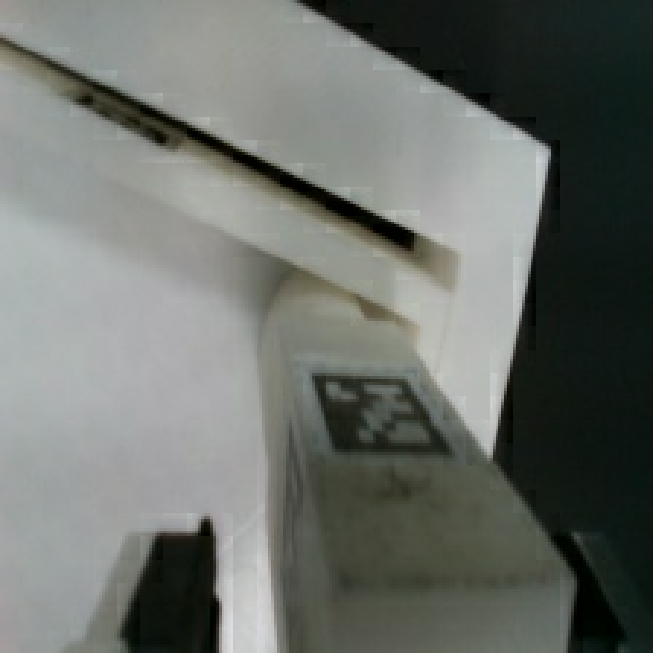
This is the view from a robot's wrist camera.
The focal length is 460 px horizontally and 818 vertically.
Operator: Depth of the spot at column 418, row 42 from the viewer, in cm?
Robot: The spot at column 418, row 42 sits about 13.4 cm away.
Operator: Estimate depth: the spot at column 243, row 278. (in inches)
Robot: The depth is 5.2 in.
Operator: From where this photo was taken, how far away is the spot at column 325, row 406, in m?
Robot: Roughly 0.082 m from the viewpoint.
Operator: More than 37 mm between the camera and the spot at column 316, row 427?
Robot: yep
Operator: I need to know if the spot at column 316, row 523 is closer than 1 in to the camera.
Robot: nope
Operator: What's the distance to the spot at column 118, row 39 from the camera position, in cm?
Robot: Estimated at 9.4 cm.
